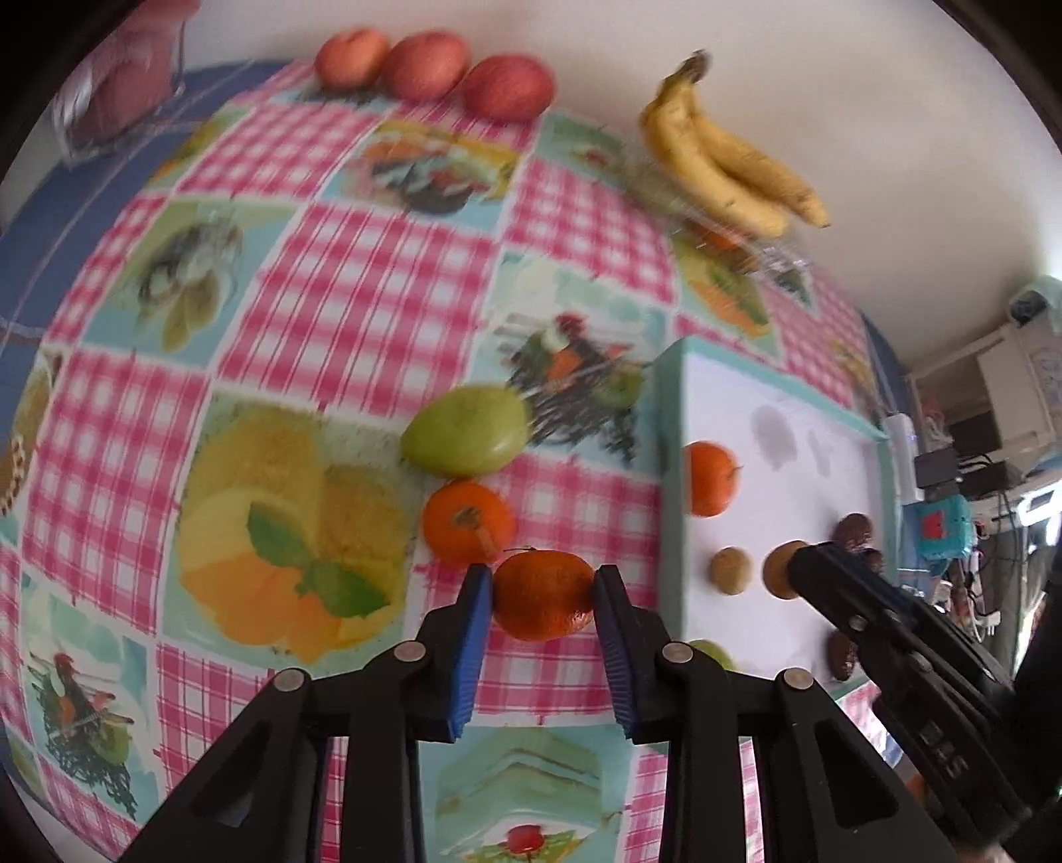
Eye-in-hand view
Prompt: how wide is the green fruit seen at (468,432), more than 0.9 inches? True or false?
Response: true

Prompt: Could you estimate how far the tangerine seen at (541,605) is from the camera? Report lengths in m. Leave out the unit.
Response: 0.115

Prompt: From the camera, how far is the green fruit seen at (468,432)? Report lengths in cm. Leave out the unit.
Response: 15.3

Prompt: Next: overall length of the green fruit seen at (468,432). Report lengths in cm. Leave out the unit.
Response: 5.2

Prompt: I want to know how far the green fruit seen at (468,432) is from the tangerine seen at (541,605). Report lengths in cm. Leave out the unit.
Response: 7.1

